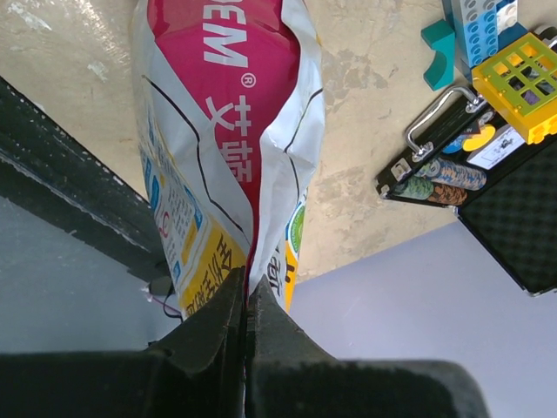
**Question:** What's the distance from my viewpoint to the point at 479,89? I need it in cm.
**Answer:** 42.6 cm

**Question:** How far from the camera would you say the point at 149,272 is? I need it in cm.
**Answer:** 63.7 cm

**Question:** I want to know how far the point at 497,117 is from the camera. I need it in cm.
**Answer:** 54.9 cm

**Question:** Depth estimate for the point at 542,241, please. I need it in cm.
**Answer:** 64.3 cm

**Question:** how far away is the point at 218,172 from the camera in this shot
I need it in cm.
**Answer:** 15.8 cm

